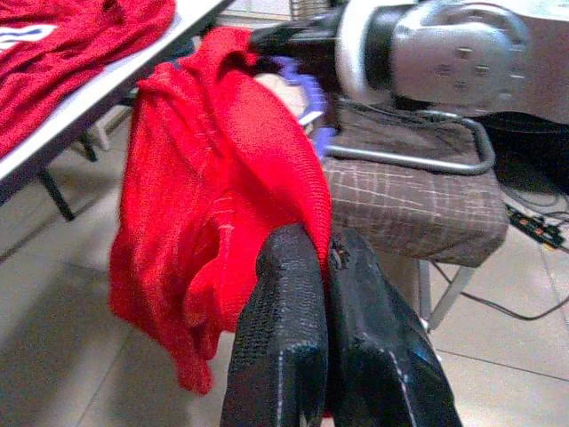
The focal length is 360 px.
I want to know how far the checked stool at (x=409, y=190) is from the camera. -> around 0.724 m
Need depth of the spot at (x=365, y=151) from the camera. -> around 0.777 m
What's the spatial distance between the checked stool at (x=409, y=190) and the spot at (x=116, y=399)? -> around 0.794 m
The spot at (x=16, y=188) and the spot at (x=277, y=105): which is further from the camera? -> the spot at (x=16, y=188)
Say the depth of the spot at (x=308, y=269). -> around 0.070 m
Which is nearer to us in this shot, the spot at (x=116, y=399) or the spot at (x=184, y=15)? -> the spot at (x=184, y=15)
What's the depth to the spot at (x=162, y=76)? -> around 0.221 m
